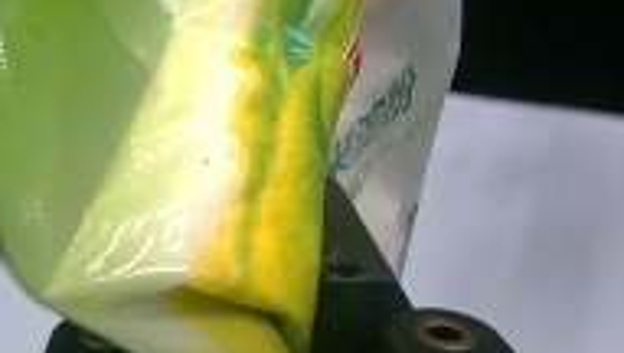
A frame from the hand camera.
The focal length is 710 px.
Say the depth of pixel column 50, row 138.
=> 6.9 cm
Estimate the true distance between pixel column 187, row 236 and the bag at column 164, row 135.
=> 1.2 cm
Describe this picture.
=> A shiny, crinkled yellow and green bag is seen up close by the black parts of a gripper, with a white surface and a dark area behind it.
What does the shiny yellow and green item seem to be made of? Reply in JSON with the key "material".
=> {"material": "plastic"}
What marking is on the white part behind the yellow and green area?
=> green writing
